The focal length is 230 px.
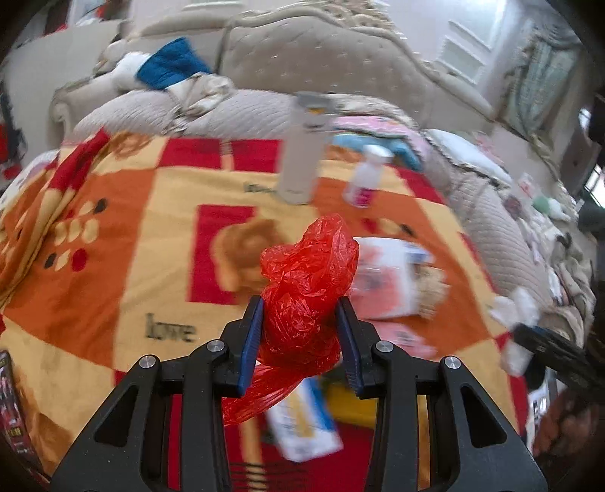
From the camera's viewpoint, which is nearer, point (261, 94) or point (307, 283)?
point (307, 283)

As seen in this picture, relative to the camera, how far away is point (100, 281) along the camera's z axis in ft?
0.653

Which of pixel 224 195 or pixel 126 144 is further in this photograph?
pixel 126 144

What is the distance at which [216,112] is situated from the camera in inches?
34.71

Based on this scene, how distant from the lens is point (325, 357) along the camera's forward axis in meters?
0.111

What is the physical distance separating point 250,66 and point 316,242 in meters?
1.517

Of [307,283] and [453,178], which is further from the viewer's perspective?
[453,178]

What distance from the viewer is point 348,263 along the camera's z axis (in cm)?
12.0

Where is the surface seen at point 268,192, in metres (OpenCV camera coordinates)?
(-0.048, -0.086, 0.359)

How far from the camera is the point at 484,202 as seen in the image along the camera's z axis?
36.49 inches

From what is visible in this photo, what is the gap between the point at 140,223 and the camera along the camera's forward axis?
265mm

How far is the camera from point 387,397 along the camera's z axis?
0.053m

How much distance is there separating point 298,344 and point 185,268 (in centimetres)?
19.8

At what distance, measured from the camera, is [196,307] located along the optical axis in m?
0.223

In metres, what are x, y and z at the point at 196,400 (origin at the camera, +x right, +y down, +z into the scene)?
(-0.028, 0.042, 0.049)

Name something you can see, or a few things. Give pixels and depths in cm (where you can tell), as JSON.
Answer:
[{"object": "tufted headboard", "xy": [321, 52], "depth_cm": 102.9}, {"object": "blue-and-white carton", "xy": [306, 420], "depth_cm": 14.8}, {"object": "small pink-labelled bottle", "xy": [365, 177], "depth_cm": 35.7}, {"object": "tall white tumbler", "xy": [302, 151], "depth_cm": 29.5}, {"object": "white wad", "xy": [518, 314]}, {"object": "crumpled red plastic bag", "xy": [308, 276], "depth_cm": 11.3}]

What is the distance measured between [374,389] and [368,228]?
12.57 inches

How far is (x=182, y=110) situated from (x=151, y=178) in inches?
34.37
